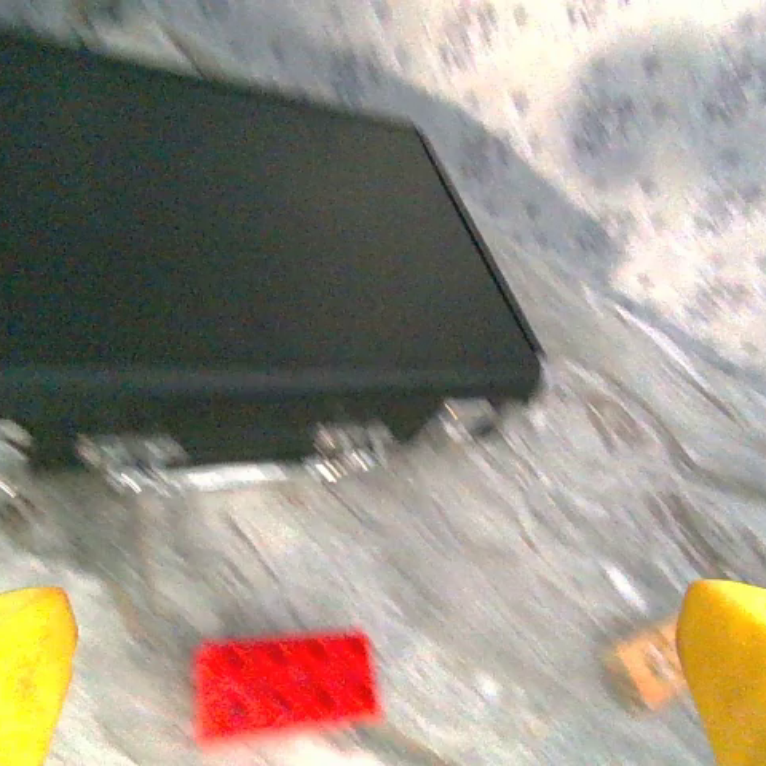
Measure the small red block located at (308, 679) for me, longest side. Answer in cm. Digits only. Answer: 6
